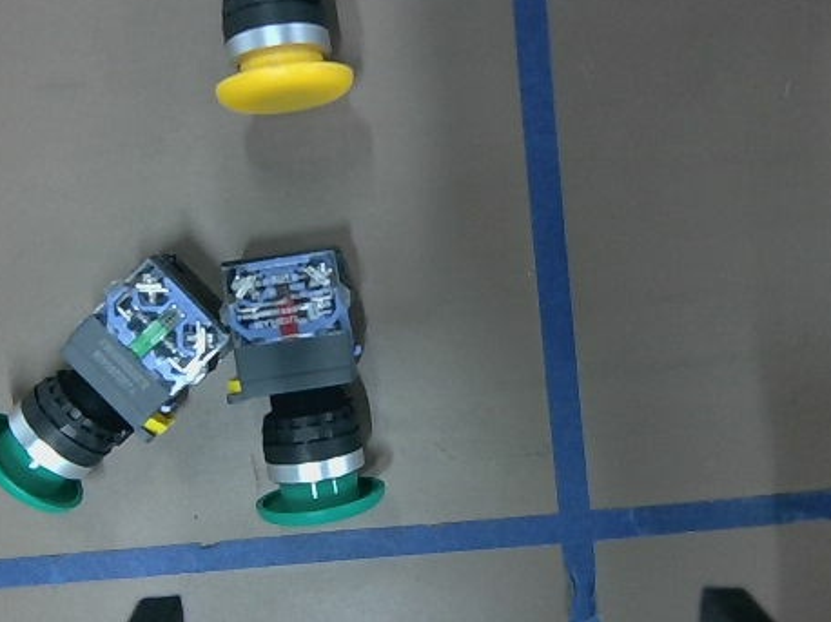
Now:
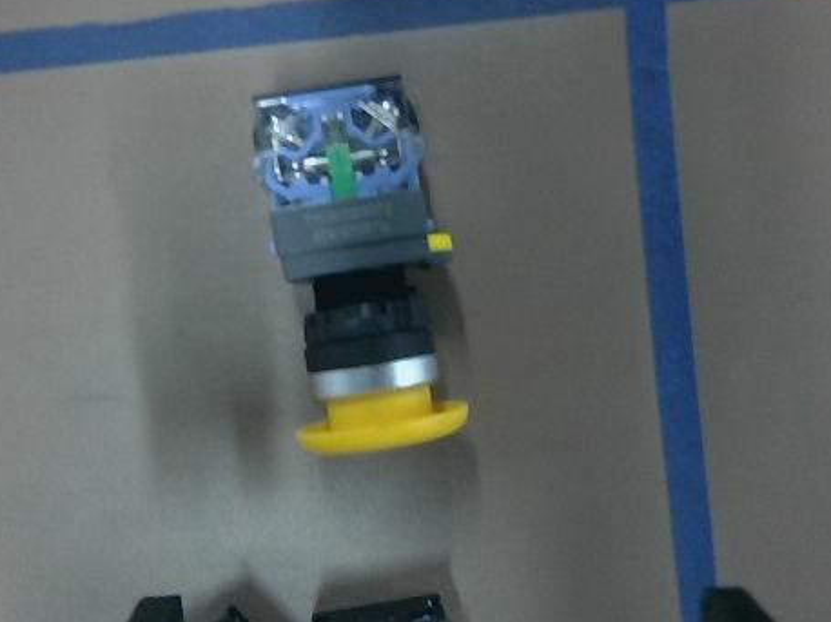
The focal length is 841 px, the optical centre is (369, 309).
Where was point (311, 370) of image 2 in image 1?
[227, 38]
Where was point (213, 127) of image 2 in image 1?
out of view
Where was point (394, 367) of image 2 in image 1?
[290, 27]
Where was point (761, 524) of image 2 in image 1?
[601, 193]
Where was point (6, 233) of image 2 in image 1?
out of view
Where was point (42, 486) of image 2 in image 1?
[24, 157]
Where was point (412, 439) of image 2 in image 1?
[301, 82]
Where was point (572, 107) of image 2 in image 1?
out of view
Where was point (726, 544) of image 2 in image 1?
[572, 209]
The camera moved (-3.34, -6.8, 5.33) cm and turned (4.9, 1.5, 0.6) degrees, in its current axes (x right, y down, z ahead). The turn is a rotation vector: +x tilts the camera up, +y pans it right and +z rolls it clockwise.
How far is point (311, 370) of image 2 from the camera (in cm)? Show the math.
Same point in image 1: (227, 38)
Lens distortion: small
Without the rotation = (227, 38) rotated by (-4.9, -1.5, -0.6) degrees = (205, 116)
Parallax in y = 116 − 370 = -254 px
Pixels from centre = 116 − 309 = -193 px
Depth = (focal length × move down − pixels from centre × move ahead) / parallax = (841 × (-6.8) − (-193) × 5.33) / (-254) = (-5718.8 − (-1028.69)) / (-254) = -4690.11 / (-254) = 18.5 cm
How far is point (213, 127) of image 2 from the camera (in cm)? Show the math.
Same point in image 1: out of view, so can't triangulate
Depth ≈ 20.7 cm
